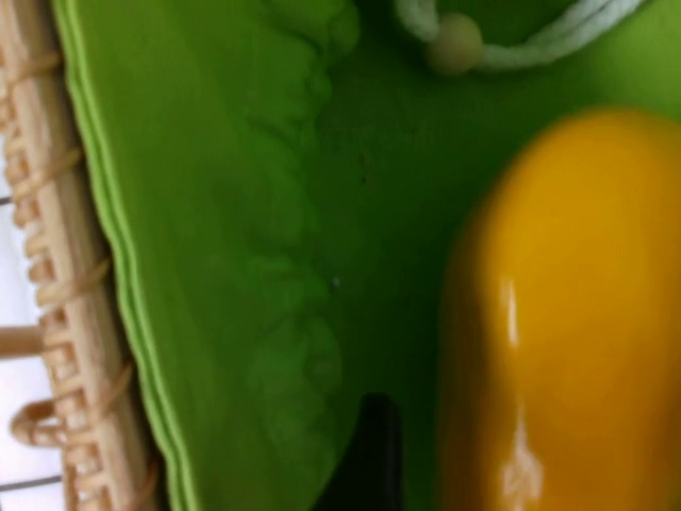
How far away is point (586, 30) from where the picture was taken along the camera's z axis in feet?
0.537

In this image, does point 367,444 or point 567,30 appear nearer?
point 367,444

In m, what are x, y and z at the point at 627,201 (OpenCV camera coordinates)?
(0.050, -0.010, 0.108)

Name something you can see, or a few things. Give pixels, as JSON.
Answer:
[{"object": "white drawstring cord", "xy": [515, 55]}, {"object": "fruit", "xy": [575, 320]}]

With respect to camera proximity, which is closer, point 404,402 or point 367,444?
point 367,444

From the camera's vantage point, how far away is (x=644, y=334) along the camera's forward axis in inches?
4.11

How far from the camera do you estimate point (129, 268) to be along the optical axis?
0.097 meters

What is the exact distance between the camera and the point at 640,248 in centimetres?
10.6

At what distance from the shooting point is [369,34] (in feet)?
0.546

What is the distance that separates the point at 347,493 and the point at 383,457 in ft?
0.034

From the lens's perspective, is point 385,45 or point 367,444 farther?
point 385,45

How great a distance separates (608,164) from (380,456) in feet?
0.206

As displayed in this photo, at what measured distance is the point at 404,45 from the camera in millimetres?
167

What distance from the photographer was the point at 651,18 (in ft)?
0.540

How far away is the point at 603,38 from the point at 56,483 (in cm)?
20.5

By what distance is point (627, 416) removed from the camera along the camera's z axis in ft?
0.341

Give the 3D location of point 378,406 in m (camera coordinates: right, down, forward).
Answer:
(0.008, 0.025, 0.114)
